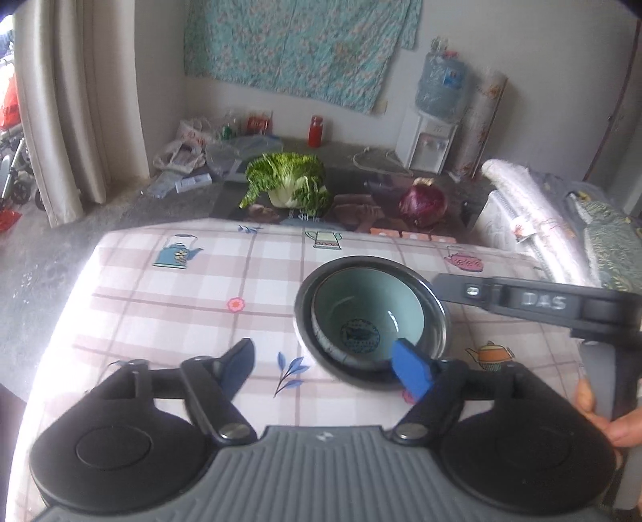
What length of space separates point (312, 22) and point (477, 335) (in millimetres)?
1777

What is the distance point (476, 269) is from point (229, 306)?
372mm

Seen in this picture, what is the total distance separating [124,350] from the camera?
0.27m

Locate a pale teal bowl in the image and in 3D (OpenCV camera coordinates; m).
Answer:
(367, 309), at (0.049, 0.039, 0.323)

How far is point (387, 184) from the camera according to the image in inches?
26.88

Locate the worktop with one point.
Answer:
(169, 305)

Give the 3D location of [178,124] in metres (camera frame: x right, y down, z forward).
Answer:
(-0.881, -0.912, 1.511)

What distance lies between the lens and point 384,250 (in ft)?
1.44

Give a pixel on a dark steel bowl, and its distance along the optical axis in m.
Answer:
[435, 321], 0.306 m

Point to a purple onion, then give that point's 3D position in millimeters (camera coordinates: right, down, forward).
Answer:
(423, 203), at (190, -132, 530)

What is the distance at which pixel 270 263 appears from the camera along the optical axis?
39.1cm

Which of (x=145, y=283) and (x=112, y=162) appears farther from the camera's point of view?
(x=112, y=162)

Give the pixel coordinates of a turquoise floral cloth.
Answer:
[297,44]

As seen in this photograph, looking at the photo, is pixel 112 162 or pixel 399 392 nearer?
pixel 399 392

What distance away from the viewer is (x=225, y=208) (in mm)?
543

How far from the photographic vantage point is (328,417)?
0.26 meters

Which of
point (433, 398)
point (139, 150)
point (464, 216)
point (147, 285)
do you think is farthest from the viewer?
point (139, 150)

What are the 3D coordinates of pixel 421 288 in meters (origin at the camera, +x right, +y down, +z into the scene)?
(0.112, 0.016, 0.329)

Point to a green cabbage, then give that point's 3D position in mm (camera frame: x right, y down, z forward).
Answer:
(287, 185), at (-63, -157, 513)

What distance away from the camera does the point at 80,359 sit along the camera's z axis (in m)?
0.25

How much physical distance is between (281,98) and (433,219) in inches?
59.92

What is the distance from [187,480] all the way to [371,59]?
1.93 m

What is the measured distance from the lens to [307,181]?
0.49m
